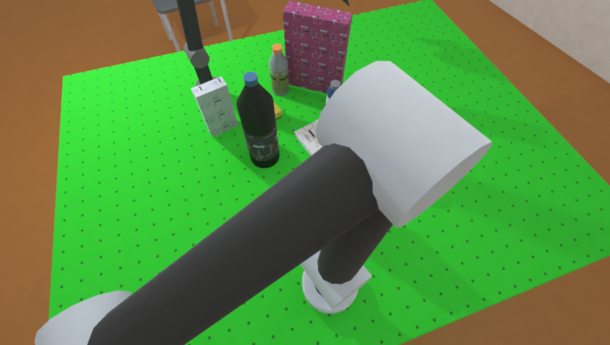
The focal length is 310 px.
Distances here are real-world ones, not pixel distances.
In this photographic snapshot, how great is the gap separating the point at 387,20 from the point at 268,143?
0.841 m

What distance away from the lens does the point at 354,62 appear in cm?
115.7

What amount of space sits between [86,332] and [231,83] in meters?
0.908

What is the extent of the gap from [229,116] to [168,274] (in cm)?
70.3

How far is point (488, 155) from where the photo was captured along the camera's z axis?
0.948m

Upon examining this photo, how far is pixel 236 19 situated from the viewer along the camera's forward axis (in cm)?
259.8

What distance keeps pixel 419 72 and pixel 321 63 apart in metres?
0.394

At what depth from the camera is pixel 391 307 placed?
72.9cm

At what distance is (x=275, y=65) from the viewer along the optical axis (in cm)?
95.9

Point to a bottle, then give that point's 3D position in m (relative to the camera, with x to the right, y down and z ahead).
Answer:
[258, 122], at (-0.110, -0.119, 0.741)

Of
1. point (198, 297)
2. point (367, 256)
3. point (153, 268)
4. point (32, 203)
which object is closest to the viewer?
point (198, 297)

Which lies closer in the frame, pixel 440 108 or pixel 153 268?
pixel 440 108

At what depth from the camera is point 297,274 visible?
2.511ft

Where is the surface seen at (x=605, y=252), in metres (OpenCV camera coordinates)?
(0.769, 0.206, 0.799)

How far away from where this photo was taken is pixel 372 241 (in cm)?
38.6

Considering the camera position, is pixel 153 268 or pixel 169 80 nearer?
pixel 153 268

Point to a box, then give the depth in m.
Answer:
[216, 106], 0.886 m

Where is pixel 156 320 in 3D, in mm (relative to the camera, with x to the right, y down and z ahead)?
(-140, 140, 294)

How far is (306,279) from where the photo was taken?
727 millimetres
